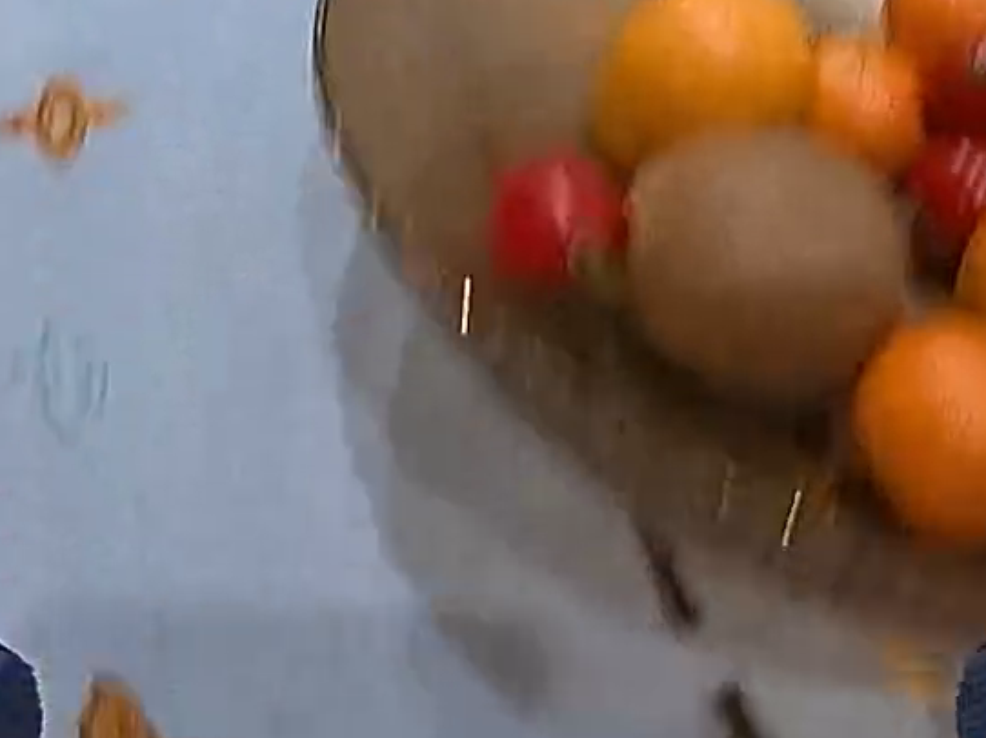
Verify: width of the red tomato near <555, 215> > 5 cm? True or false? -> false
Please estimate how far the red tomato near <555, 215> lies from the ribbed beige bowl near <464, 26>. Measure in cm. -> about 6.5 cm
I'm trying to figure out if the ribbed beige bowl or the red tomato near <555, 215> is closer to the camera. Which? -> the red tomato
